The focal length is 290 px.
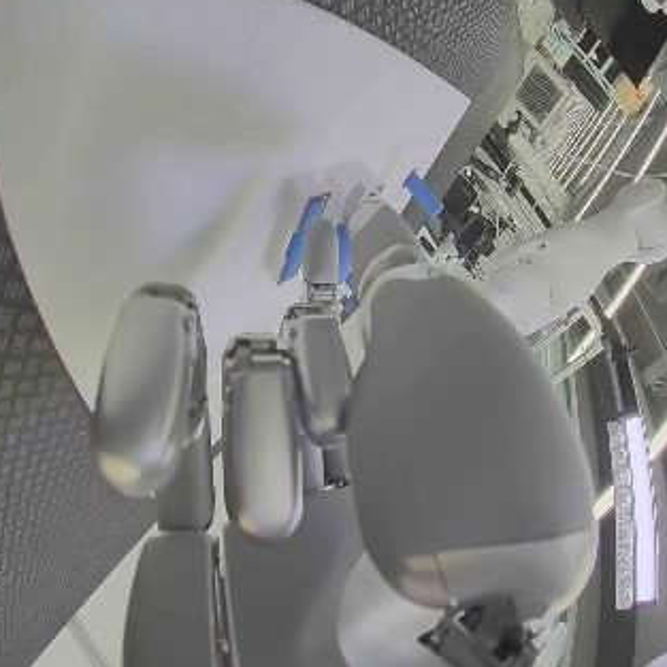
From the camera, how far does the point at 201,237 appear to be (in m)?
0.108

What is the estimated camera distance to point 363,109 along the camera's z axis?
0.435ft

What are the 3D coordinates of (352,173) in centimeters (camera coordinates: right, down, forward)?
(1.1, -7.8, 16.5)

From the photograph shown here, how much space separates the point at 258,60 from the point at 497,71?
1.216ft

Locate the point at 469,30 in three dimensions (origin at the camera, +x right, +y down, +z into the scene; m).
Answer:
(0.096, -0.181, 0.149)

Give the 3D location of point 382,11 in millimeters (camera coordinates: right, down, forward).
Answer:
(17, -111, 91)

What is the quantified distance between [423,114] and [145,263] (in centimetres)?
20.9

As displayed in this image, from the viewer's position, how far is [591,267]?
1.040 ft

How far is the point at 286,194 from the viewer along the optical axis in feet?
0.446

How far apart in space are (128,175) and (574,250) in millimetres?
492

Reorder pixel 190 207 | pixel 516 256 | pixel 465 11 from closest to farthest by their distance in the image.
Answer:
pixel 190 207, pixel 465 11, pixel 516 256

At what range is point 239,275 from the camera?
0.151m

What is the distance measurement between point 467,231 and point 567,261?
166.6 cm

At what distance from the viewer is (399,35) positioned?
110 millimetres

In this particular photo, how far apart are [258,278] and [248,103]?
98mm

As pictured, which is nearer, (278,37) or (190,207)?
(278,37)

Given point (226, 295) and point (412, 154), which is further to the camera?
point (412, 154)

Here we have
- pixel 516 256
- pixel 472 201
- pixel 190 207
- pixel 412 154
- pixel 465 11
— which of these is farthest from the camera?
pixel 472 201

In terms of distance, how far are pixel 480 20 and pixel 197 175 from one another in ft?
0.733

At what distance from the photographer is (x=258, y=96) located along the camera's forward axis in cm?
8.3

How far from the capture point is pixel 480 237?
5.834 ft

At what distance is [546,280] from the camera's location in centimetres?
33.5

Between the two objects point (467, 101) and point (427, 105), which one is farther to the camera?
point (467, 101)
